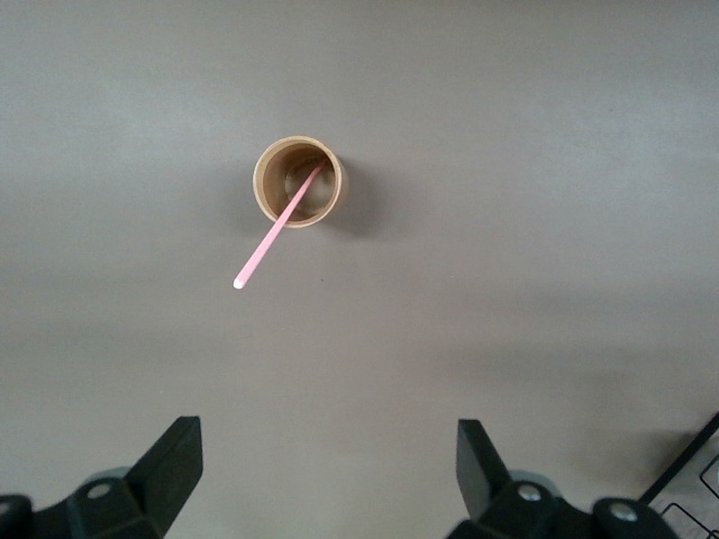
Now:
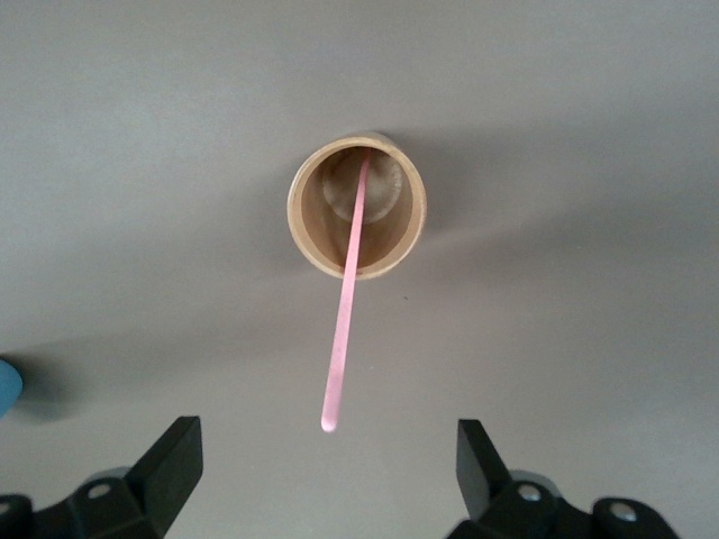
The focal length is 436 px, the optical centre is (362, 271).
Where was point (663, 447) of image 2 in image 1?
hidden
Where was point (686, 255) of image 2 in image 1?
[524, 302]
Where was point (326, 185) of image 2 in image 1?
[288, 179]
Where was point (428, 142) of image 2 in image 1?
[365, 171]
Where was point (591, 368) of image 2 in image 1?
[446, 374]
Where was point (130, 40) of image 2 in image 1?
[187, 46]
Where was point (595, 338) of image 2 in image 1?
[453, 349]
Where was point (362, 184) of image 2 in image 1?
[310, 178]
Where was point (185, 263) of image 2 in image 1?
[169, 207]
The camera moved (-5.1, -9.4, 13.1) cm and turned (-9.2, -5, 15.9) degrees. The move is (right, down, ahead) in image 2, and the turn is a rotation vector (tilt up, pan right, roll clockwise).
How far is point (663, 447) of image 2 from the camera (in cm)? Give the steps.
Same point in image 1: hidden, so can't triangulate
Depth by eye ≈ 45.6 cm
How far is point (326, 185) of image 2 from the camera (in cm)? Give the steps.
Same point in image 1: (288, 179)
Lens distortion: small
Without the rotation = (288, 179) rotated by (9.2, 5, -15.9) degrees = (291, 125)
Shift in y = 125 - 185 = -60 px
Pixels from centre = 125 - 271 = -146 px
Depth = (focal length × move down - pixels from centre × move ahead) / shift = (436 × (-9.4) - (-146) × 13.1) / (-60) = (-4098.4 - (-1912.6)) / (-60) = -2185.8 / (-60) = 36.4 cm
